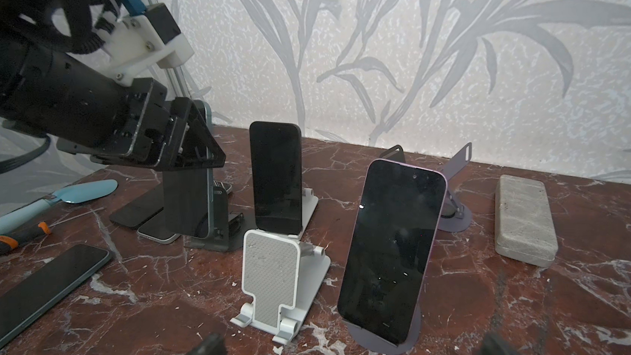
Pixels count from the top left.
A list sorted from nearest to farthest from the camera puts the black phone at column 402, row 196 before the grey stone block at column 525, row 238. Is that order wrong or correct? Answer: correct
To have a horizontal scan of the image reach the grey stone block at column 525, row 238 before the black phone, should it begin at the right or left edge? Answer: right
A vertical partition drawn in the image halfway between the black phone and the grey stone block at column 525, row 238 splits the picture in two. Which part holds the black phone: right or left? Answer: left
